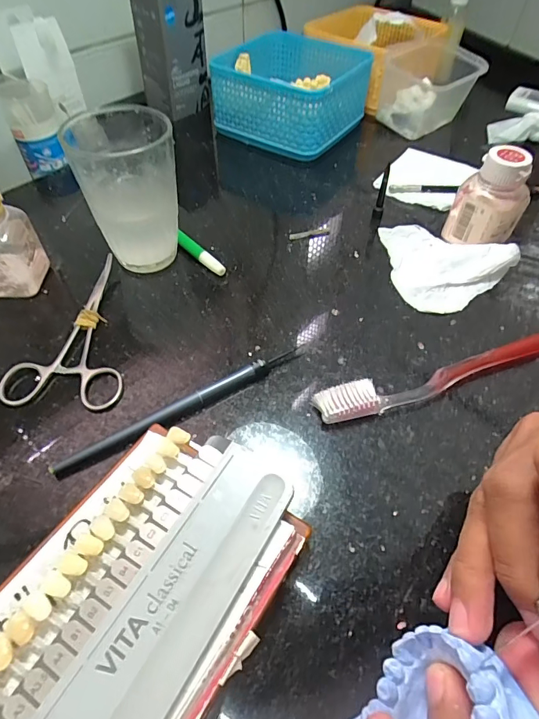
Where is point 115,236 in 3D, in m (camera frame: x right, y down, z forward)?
(-0.106, -0.084, 0.292)

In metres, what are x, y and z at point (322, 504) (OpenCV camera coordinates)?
(0.027, 0.073, 0.214)

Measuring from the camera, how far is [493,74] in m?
0.538

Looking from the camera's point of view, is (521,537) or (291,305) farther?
(291,305)

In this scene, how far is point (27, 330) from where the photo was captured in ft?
0.924

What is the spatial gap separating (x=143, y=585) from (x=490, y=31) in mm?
741

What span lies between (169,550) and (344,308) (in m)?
0.193

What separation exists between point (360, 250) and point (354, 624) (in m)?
0.256

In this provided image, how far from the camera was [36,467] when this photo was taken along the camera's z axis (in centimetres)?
22.3

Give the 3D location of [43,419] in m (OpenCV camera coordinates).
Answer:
(-0.128, 0.034, 0.240)

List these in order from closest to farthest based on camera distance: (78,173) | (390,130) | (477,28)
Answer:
(78,173) → (390,130) → (477,28)

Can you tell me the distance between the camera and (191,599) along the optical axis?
6.48 inches

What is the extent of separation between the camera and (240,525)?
0.182 metres

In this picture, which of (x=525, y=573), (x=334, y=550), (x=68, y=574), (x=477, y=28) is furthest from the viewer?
(x=477, y=28)

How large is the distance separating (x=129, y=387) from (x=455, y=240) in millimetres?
267

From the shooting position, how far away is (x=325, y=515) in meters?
0.212

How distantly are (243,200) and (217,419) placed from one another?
22.8 cm

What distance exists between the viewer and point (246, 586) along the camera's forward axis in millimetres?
172

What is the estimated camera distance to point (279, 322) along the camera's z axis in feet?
0.949

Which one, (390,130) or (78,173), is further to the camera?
(390,130)

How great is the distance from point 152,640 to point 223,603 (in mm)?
28

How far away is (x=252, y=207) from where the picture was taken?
377 millimetres

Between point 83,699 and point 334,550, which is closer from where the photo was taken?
point 83,699
